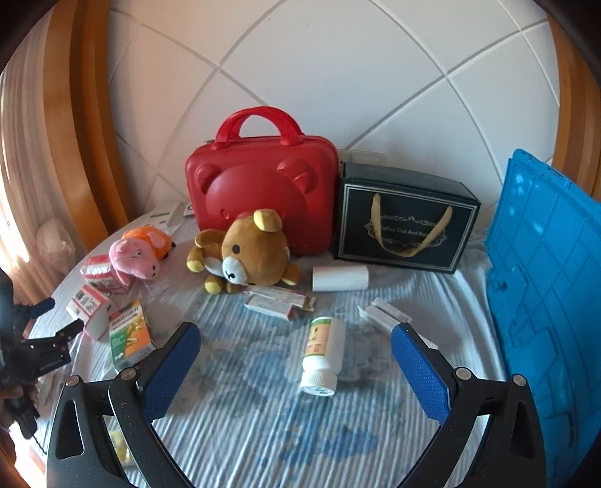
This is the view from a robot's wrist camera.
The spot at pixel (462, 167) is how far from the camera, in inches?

That's 19 in.

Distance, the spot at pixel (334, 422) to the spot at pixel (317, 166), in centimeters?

Just about 37 cm.

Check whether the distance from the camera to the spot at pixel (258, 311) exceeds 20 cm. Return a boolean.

True

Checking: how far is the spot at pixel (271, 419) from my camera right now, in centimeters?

I'd estimate 24 cm.

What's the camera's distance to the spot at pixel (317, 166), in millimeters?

352 mm or so.

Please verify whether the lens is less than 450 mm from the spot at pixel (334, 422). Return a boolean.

True

